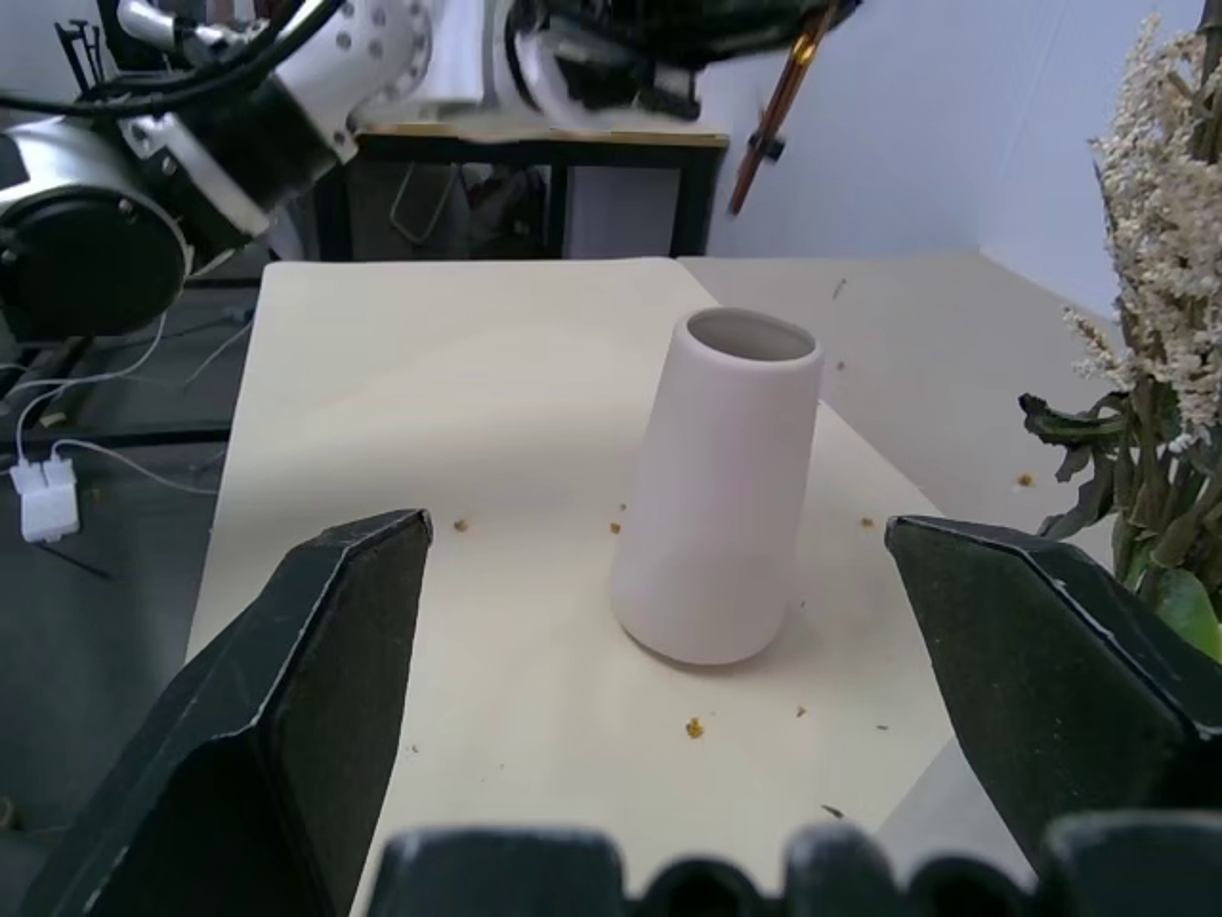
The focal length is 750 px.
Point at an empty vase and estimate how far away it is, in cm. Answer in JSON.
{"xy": [724, 488], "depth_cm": 28.2}
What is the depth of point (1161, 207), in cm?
11.2
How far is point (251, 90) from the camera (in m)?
0.285
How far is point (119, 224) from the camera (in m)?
0.273
